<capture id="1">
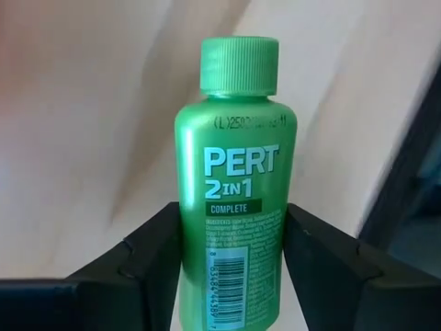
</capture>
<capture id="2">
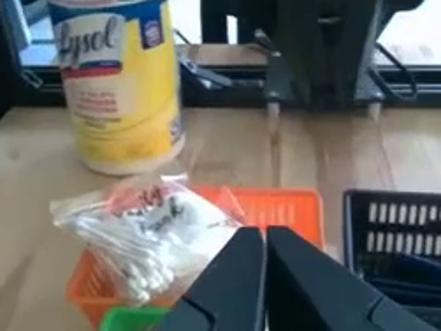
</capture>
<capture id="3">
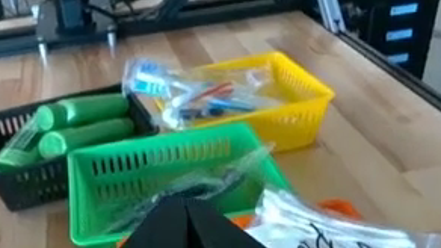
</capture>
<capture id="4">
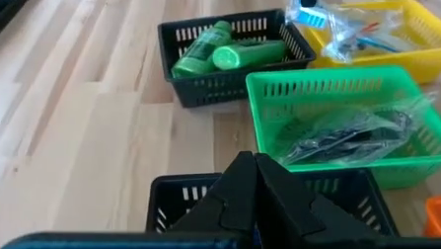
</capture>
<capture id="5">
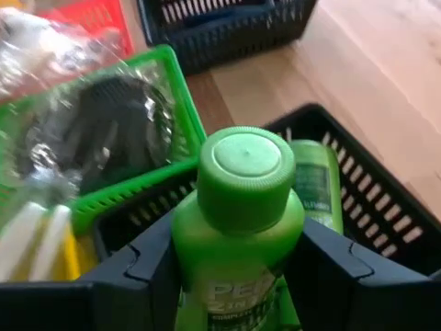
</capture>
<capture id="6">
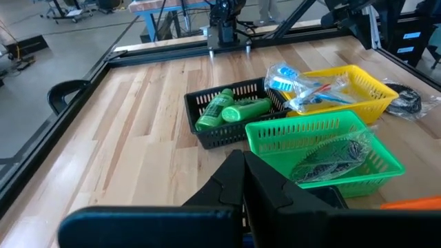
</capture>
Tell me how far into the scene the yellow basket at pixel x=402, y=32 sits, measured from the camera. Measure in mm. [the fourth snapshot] ~390 mm.
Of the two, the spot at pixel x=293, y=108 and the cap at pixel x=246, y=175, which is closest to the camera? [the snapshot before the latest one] The cap at pixel x=246, y=175.
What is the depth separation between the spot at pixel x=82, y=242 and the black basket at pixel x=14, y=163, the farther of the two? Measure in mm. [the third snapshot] ~90 mm.
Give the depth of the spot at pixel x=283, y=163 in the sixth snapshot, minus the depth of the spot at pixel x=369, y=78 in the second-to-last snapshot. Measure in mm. 65 mm.
